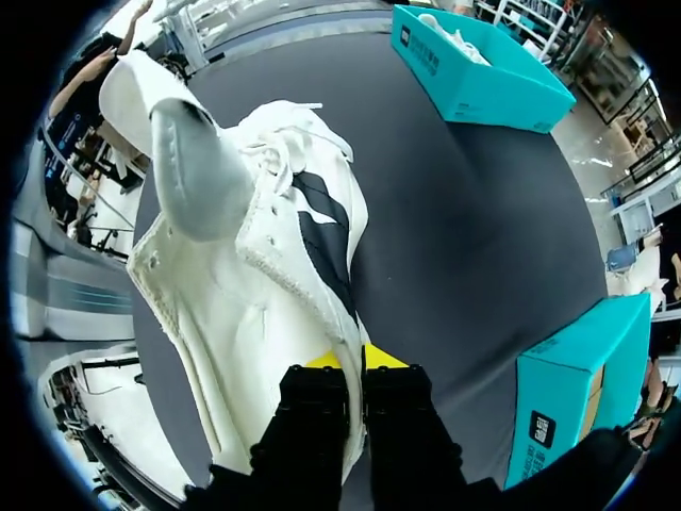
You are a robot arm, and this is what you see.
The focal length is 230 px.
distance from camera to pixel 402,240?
27.5 centimeters

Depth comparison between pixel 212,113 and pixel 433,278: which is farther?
pixel 212,113

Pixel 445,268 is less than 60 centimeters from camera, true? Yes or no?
yes

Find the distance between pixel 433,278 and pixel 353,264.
10.0 centimeters

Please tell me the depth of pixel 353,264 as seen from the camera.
27.1 centimeters

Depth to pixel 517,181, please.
29.0 centimeters

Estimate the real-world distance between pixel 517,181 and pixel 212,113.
64.1 centimeters

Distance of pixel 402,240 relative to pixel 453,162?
15.7 centimeters

